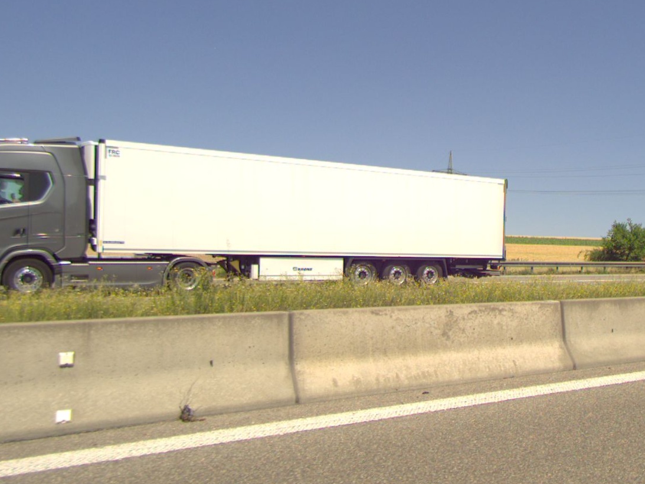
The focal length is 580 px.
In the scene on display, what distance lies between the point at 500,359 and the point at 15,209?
531 inches

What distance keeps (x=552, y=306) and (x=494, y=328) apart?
0.96 metres

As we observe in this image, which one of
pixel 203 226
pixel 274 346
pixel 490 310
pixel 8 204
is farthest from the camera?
pixel 203 226

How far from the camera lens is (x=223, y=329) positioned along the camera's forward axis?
5.42m

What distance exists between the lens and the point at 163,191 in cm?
1690

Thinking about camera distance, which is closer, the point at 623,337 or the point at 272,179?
the point at 623,337

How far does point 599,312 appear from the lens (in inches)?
282

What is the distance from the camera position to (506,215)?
21216 mm

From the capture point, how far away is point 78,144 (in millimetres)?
16239

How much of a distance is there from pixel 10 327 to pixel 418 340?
11.9ft

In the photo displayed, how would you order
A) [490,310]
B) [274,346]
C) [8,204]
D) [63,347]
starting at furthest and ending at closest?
1. [8,204]
2. [490,310]
3. [274,346]
4. [63,347]

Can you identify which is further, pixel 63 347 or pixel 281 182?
pixel 281 182

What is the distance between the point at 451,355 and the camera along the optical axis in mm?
6197

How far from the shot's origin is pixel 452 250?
20490 millimetres

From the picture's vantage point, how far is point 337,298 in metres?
7.22

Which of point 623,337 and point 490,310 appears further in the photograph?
point 623,337

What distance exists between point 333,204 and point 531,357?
1264 cm

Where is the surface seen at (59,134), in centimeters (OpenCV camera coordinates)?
(-664, -266, 1625)

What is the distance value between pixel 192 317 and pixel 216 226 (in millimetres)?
12313

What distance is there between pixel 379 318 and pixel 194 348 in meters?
1.83

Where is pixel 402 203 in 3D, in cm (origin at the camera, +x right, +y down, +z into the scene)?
(274, -125, 1963)

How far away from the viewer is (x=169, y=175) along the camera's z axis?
1697cm

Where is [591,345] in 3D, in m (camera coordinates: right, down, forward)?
(3.39, 1.27, 6.94)
